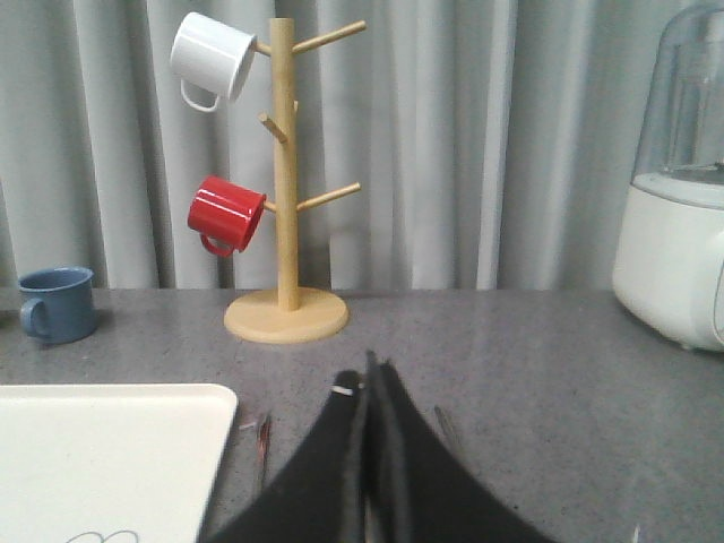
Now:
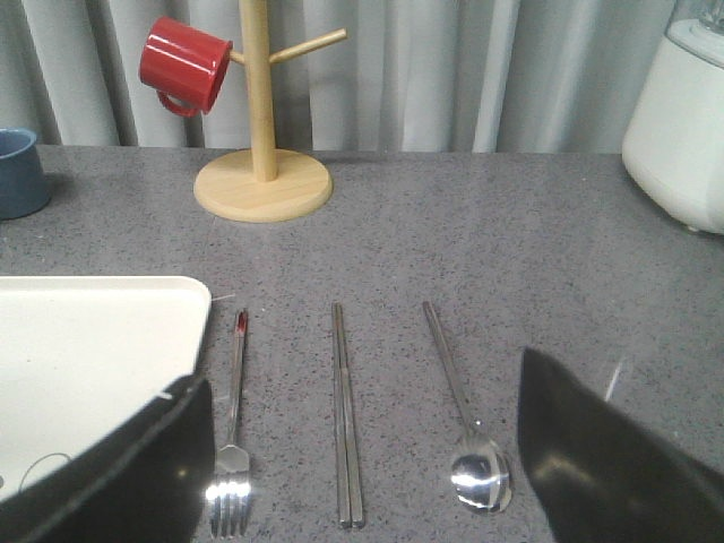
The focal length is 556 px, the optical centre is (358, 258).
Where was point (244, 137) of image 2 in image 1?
[270, 278]
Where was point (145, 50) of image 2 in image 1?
[194, 201]
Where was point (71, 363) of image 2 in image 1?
[106, 457]
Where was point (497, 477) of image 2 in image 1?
out of view
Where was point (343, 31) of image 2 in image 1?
[358, 184]
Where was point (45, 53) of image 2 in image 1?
[107, 211]
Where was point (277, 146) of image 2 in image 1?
[299, 283]
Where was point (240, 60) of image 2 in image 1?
[272, 208]
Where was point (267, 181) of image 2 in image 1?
[290, 310]
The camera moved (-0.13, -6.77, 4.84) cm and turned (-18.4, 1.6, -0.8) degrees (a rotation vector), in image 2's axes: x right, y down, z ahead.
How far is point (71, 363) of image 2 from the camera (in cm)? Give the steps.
Same point in image 1: (106, 457)
Lens distortion: small
With the camera's turn undone = (106, 457) rotated by (18.4, -1.6, 0.8) degrees = (101, 268)
Shift in y = 268 - 363 = -95 px
Pixels from centre = 268 - 258 = 10 px
Depth = (focal length * move down - pixels from centre * move ahead) / shift = (556 * (-6.77) - 10 * 4.84) / (-95) = (-3764.12 - 48.4) / (-95) = -3812.52 / (-95) = 40.1 cm
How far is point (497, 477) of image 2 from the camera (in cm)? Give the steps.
Same point in image 1: out of view, so can't triangulate
Estimated depth: about 34.1 cm
